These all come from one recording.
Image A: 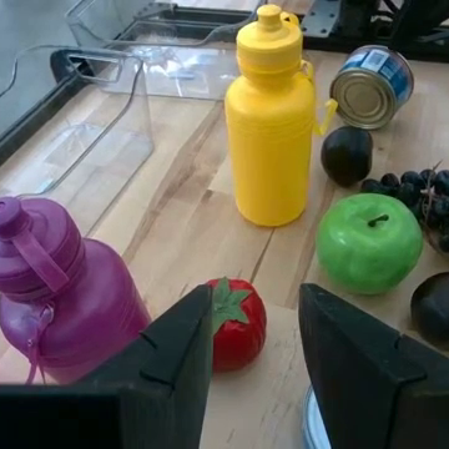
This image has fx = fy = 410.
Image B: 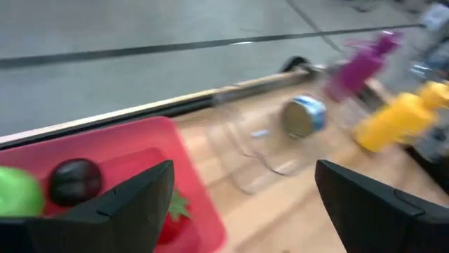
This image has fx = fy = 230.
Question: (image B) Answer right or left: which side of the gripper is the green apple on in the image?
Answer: Left.

